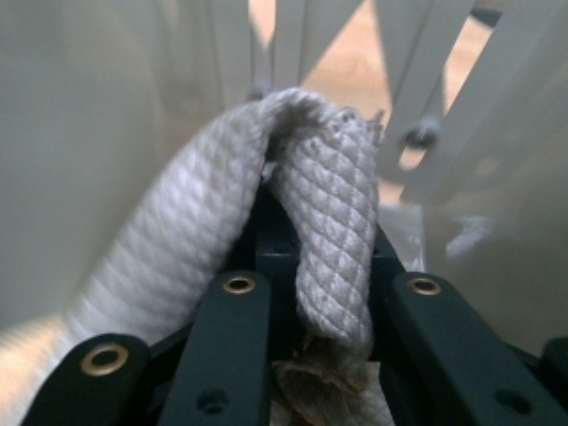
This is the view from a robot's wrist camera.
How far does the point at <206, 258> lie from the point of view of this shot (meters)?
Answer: roughly 0.085 m
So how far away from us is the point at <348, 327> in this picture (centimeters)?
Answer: roughly 7.4 cm
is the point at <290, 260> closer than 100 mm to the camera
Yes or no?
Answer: yes
